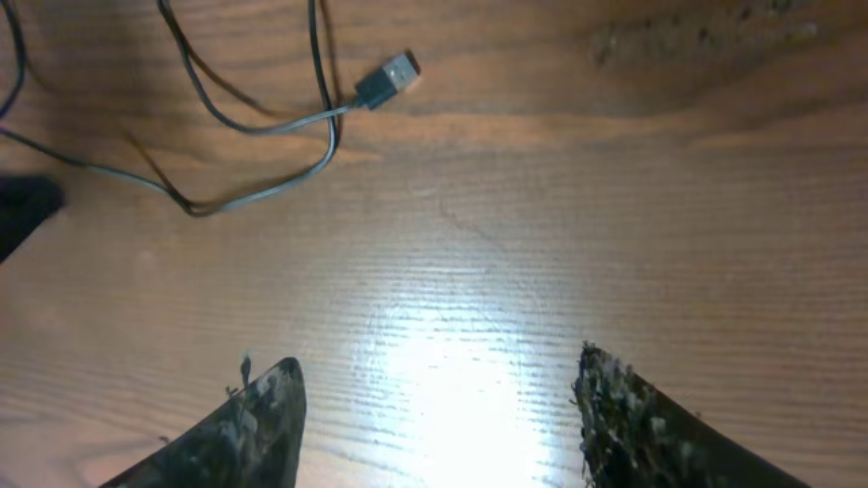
tool tip to the black USB plug (cm): 16.2
